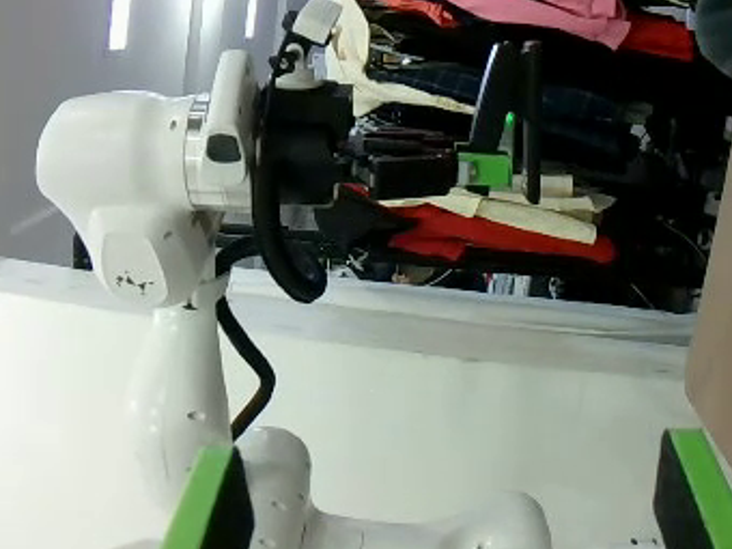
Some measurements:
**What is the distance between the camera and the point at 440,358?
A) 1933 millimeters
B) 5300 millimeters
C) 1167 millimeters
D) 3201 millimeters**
A

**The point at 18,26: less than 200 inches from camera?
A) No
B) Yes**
B

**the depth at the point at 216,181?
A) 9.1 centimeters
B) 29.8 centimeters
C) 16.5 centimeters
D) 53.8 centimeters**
D

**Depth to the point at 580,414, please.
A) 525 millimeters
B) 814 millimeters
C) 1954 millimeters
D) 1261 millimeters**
C

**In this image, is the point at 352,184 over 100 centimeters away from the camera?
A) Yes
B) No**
B

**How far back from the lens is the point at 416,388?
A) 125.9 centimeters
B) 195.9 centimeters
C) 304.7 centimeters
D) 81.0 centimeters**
B

